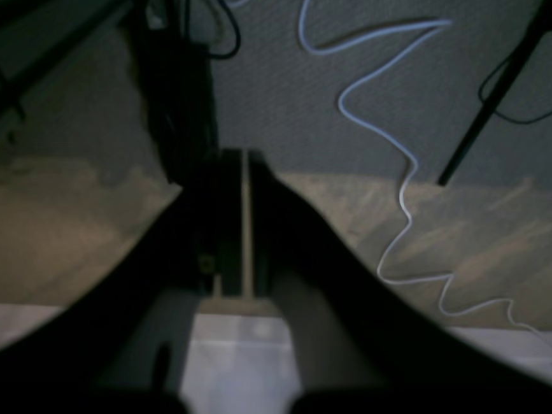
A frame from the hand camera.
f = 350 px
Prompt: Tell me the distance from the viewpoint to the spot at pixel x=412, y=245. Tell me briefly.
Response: Estimated at 0.800 m.

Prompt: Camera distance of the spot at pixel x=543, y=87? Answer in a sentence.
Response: I'd estimate 0.571 m.

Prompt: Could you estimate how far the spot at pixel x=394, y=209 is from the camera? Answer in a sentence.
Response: It's 0.715 m away.

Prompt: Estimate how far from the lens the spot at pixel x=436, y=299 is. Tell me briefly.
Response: Estimated at 0.962 m.

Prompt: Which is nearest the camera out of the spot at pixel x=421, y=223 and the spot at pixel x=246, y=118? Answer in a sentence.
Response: That's the spot at pixel x=246, y=118.

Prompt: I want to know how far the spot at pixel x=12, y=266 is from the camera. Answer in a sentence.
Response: That's 0.693 m.

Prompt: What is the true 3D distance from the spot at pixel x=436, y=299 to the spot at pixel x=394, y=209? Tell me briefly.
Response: 0.390 m or so.

